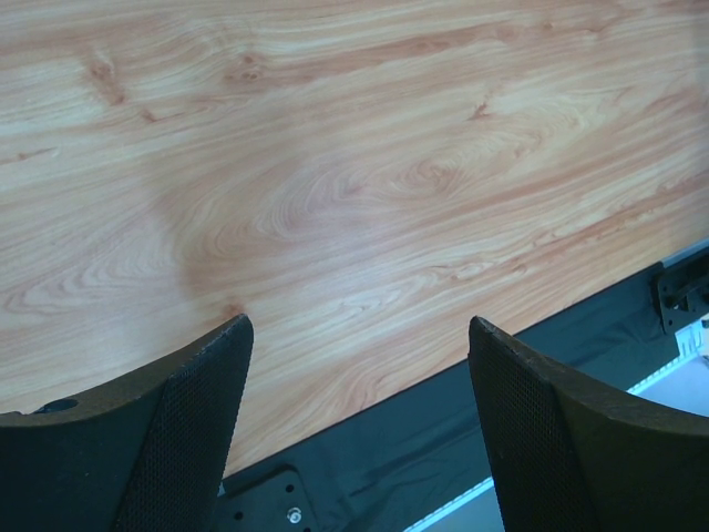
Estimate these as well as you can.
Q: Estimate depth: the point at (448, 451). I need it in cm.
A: About 38.2 cm.
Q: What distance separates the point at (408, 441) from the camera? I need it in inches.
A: Roughly 14.5 in.
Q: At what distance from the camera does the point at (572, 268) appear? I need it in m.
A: I'd say 0.425 m.
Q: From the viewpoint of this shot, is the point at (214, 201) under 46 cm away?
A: yes
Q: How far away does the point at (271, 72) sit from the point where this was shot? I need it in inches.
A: It's 12.0 in away.
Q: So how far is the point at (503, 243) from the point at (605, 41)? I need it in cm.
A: Looks like 22.7 cm.
